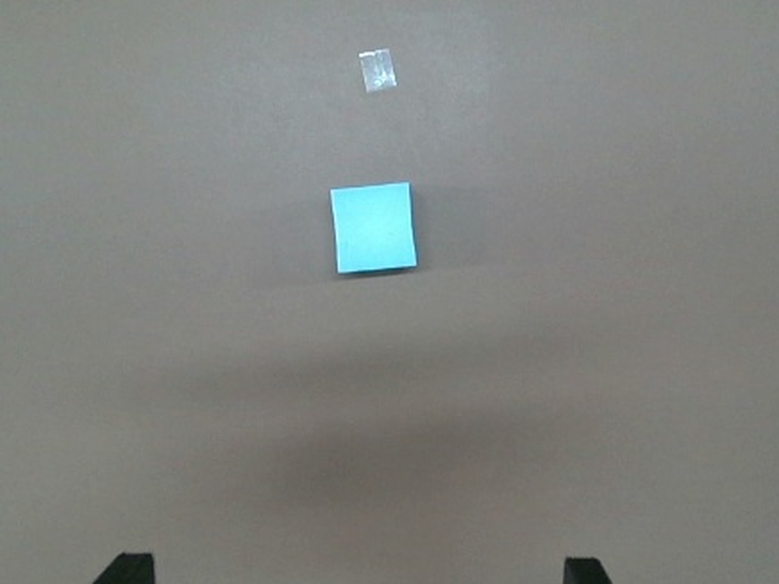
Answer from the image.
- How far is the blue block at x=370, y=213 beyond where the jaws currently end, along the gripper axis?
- 0.396 m
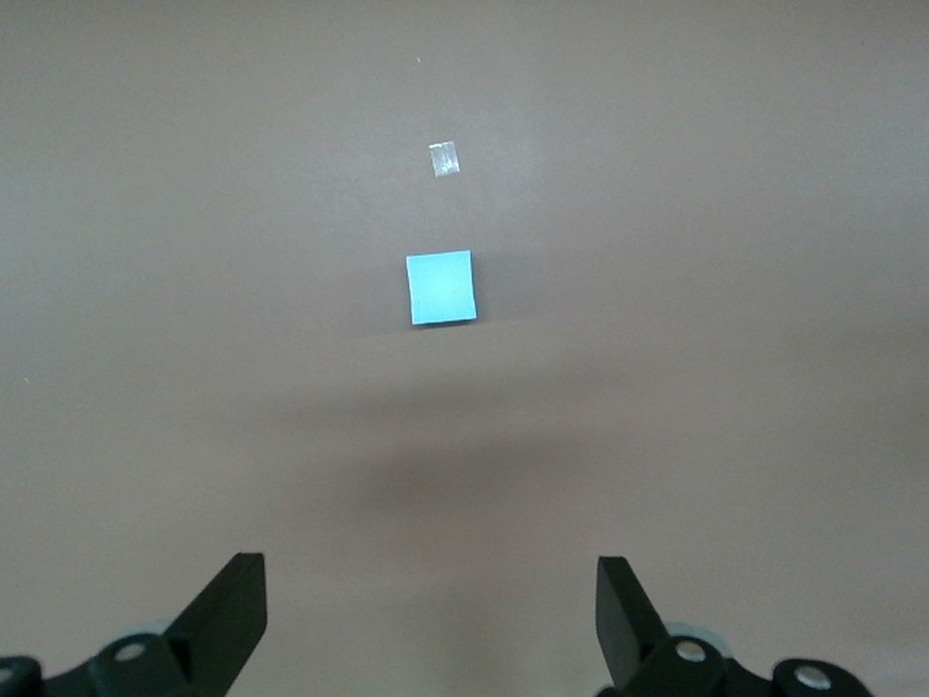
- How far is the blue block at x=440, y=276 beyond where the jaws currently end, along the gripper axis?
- 0.394 m
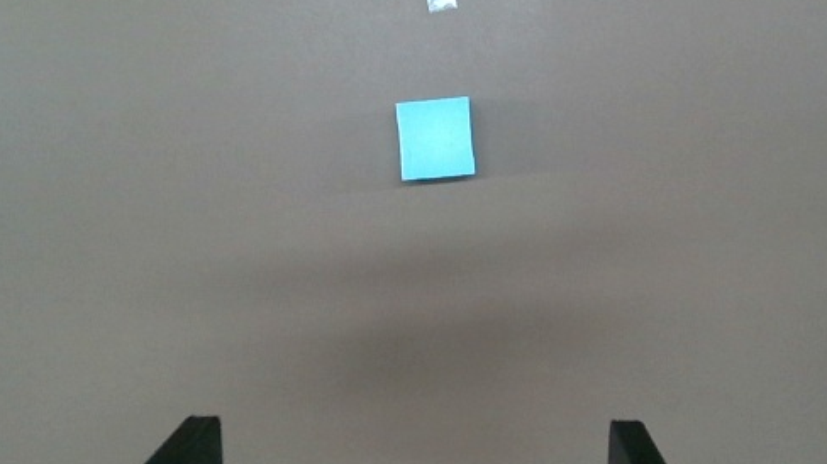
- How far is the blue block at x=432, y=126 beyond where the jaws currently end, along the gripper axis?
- 0.404 m
